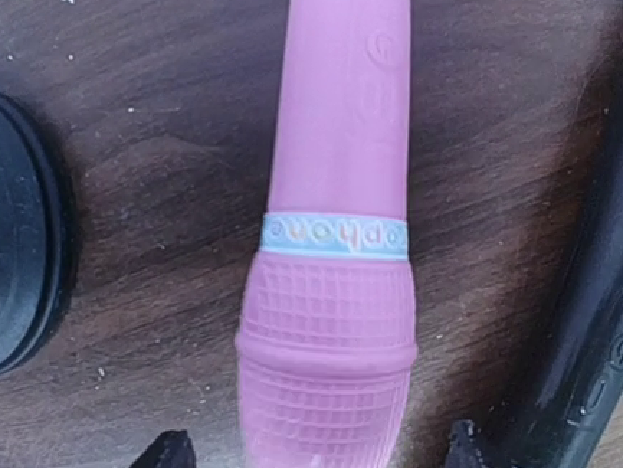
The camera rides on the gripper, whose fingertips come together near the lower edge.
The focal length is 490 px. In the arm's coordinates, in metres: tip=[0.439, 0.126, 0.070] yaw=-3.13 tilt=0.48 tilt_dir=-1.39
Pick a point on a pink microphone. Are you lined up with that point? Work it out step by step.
Pink microphone: pixel (327, 327)
Spot straight below the gripper: (323, 432)
Offset right in the image: about 0.001 m
Offset up in the image: about 0.025 m
Image right, in the arm's axes = (cos(yaw), sin(yaw)) = (cos(-3.13), sin(-3.13)) = (-1.000, -0.012)
Image up, in the arm's axes = (-sin(yaw), cos(yaw)) = (0.012, -1.000)
Move = offset right * image right + offset up * image up = 0.001 * (-1.000, -0.012) + 0.025 * (0.012, -1.000) = (-0.001, -0.025) m
Target = tip + move = (0.439, 0.126) + (-0.001, -0.025) = (0.438, 0.101) m
Length of the move = sqrt((-0.001)^2 + (-0.025)^2) = 0.025 m
Lined up (within 0.02 m)? 0.025 >= 0.02, so no
